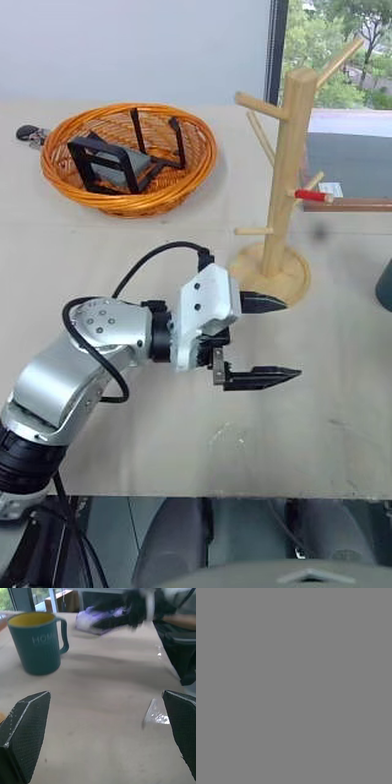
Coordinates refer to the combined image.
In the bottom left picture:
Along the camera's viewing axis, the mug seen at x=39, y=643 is 24.2 cm out.
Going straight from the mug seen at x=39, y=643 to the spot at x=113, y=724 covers 16.3 cm.
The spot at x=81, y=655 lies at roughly 34.2 cm from the camera.
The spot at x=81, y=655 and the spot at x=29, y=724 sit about 28.6 cm from each other.
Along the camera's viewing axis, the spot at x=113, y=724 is 21.0 cm out.
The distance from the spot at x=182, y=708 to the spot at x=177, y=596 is 26.8 cm.
